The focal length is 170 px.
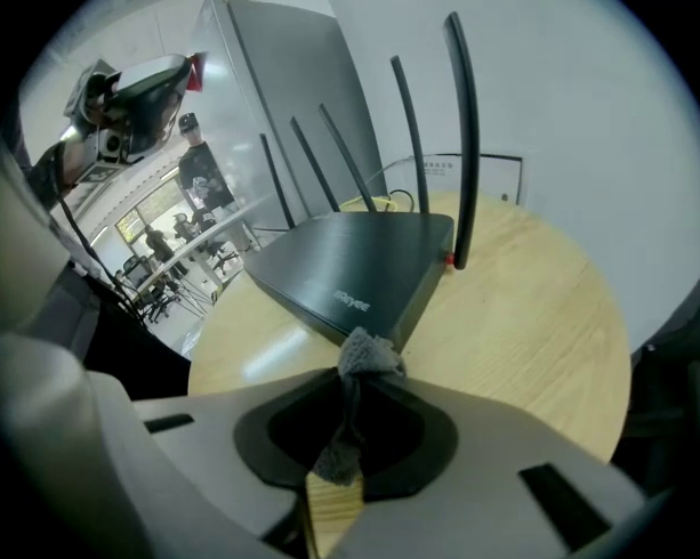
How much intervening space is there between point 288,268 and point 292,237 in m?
0.094

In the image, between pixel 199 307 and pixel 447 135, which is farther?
pixel 199 307

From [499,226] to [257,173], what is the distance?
2.081ft

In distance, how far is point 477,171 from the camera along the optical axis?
0.095 metres

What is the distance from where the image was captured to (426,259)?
0.135 metres

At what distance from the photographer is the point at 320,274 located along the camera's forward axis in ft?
0.531

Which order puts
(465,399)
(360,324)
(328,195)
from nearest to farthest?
(465,399) < (360,324) < (328,195)

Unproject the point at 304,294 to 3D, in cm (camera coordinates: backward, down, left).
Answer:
(-14.6, 1.3, 3.9)

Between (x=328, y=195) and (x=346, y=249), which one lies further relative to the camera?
(x=328, y=195)

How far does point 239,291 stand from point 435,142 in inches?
21.92

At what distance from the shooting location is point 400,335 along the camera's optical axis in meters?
0.109

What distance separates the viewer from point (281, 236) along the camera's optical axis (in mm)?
288

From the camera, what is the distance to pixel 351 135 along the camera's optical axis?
0.552 meters

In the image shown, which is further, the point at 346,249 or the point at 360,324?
the point at 346,249

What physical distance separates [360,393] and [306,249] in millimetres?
173

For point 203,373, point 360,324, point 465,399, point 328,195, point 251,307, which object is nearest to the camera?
point 465,399

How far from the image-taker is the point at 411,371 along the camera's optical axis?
0.112m

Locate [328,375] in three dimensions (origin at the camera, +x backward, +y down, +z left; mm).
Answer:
(-91, 55, 13)

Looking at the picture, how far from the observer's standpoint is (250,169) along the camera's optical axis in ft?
1.539

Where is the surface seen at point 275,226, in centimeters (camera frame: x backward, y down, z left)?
(-61.4, -20.2, 28.2)

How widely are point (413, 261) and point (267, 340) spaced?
6.63 inches

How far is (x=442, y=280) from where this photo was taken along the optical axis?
0.550 feet

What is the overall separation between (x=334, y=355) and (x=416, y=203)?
13.69 inches
